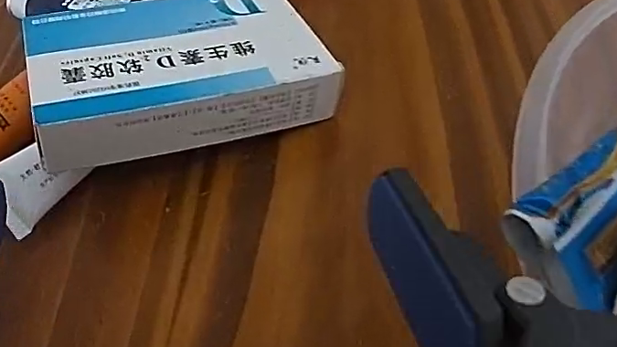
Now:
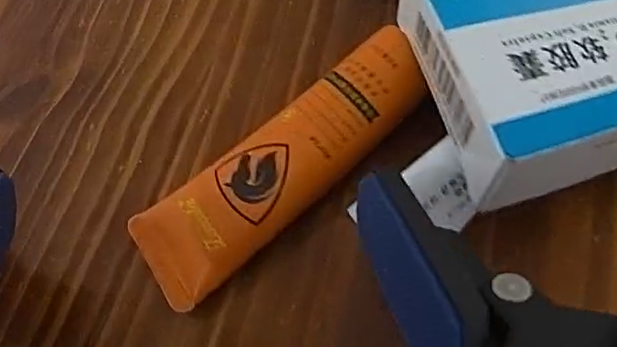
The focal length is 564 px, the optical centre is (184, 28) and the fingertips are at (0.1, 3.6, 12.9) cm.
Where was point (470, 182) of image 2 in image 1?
[45, 159]
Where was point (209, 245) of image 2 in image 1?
out of view
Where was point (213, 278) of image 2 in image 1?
out of view
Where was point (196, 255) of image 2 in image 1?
out of view
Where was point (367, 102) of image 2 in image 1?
[1, 116]
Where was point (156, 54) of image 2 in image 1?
out of view
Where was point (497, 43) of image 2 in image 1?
[58, 63]
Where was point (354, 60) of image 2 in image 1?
[0, 92]
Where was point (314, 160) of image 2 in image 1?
out of view
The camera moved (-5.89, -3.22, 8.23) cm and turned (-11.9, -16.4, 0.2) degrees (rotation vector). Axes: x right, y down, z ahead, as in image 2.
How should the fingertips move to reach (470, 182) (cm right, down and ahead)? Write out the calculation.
Same point in image 1: (45, 159)
Lens distortion: too large to triangulate
Depth by eye ~ 11.3 cm
Right of the camera ~ 6.5 cm
Down from the camera ~ 3.5 cm
From the fingertips = (right, down, depth) - fingertips = (6.5, 3.5, 11.3) - (0.1, 3.6, 12.9) = (6.4, -0.1, -1.6) cm
Is that point where the fingertips would close? no
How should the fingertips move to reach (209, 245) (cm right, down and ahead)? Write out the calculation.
Same point in image 1: out of view, so can't triangulate
Depth by eye ~ 14.8 cm
Right of the camera ~ 0.7 cm
Down from the camera ~ 6.0 cm
From the fingertips = (right, down, depth) - fingertips = (0.7, 6.0, 14.8) - (0.1, 3.6, 12.9) = (0.6, 2.4, 1.9) cm
Is that point where the fingertips would close? no
